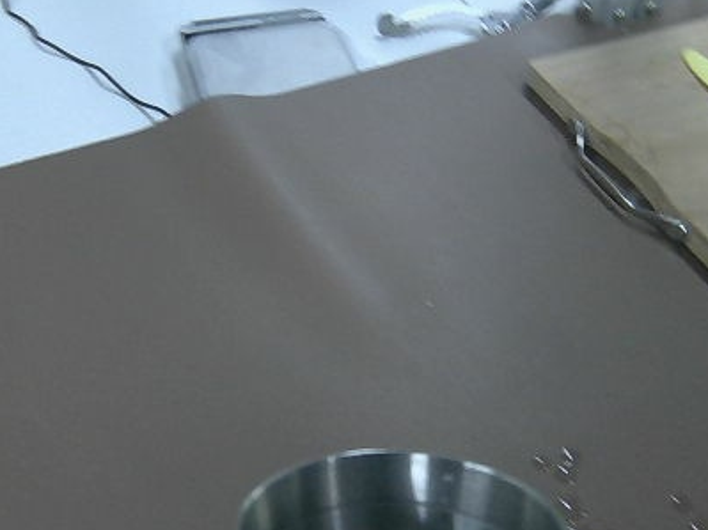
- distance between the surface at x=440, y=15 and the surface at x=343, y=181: 39.5 cm
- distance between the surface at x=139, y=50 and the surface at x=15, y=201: 34.8 cm
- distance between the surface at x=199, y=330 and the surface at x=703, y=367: 27.3 cm
